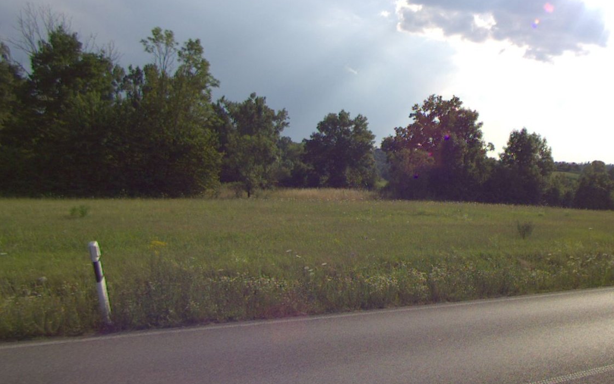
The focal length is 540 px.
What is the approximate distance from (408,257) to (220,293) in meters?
4.51

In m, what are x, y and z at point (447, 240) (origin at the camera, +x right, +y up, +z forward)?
(3.58, -1.18, 13.40)

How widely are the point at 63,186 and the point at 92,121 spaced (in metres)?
5.05

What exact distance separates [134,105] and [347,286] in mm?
39350

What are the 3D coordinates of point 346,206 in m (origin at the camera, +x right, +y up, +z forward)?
(1.61, -0.58, 21.54)

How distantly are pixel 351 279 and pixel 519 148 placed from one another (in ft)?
202

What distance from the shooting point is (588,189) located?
222 feet

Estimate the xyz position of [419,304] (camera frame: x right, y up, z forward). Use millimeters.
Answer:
(1797, -1713, 8368)

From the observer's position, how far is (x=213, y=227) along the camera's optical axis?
13.7 metres

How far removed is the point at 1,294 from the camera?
7.27 m

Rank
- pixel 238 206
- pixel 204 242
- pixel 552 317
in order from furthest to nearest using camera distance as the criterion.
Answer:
1. pixel 238 206
2. pixel 204 242
3. pixel 552 317

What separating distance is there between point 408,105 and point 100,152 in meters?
47.0

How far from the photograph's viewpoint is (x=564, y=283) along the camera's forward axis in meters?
10.7

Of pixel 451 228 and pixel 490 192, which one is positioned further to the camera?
pixel 490 192

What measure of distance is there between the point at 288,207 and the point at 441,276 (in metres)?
10.5

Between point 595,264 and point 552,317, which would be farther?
point 595,264

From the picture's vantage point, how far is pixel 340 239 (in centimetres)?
1265

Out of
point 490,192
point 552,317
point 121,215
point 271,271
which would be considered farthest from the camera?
point 490,192

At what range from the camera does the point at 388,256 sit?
10867 millimetres

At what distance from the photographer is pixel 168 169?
49.1m

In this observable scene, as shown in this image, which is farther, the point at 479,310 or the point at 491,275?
the point at 491,275

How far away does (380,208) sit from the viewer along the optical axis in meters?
22.3

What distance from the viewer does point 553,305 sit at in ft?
27.3
